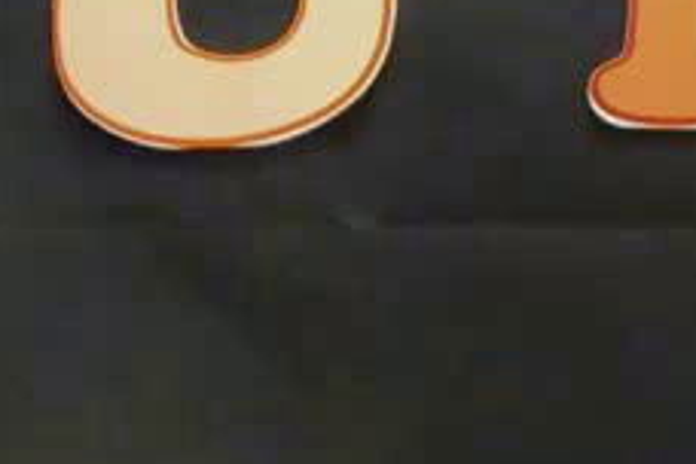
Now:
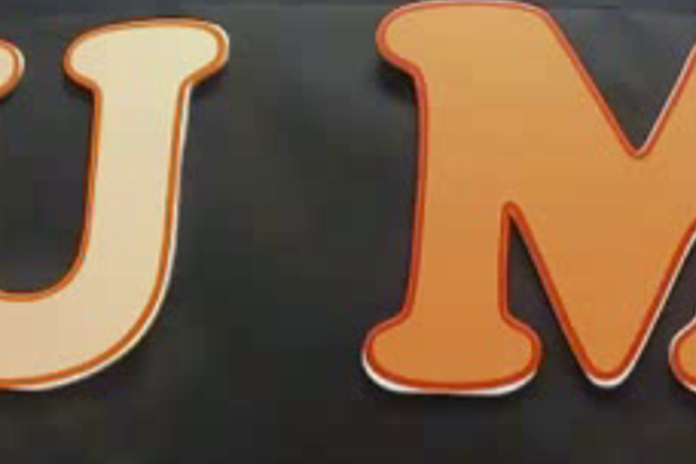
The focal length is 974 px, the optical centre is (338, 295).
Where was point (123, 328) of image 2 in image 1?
[349, 77]
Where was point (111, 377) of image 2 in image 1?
[338, 127]
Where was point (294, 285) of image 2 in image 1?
[515, 31]
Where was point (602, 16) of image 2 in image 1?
out of view
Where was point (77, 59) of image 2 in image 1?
out of view
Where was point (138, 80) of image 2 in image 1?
out of view
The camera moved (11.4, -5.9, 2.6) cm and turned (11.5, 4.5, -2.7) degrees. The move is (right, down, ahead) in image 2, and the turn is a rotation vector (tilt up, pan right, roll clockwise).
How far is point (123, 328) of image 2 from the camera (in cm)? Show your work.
Same point in image 1: (349, 77)
Lens distortion: too large to triangulate
Depth ≈ 68.7 cm
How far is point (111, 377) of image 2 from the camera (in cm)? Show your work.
Same point in image 1: (338, 127)
Lens distortion: too large to triangulate
Depth ≈ 68.3 cm
